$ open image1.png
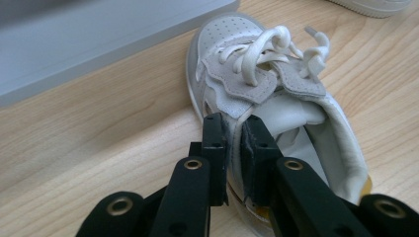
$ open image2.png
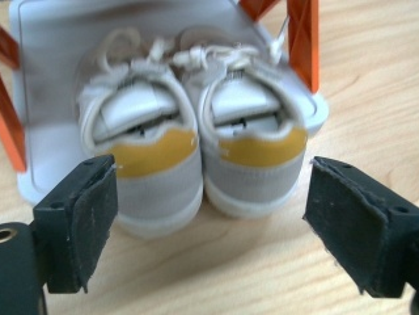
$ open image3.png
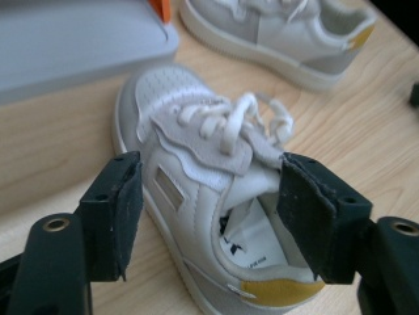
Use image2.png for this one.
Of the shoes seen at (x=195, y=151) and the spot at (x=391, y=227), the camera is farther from the shoes seen at (x=195, y=151).
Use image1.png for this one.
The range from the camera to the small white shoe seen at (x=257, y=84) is 10 centimetres.
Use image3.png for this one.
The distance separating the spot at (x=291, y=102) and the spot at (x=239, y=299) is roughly 19 centimetres.
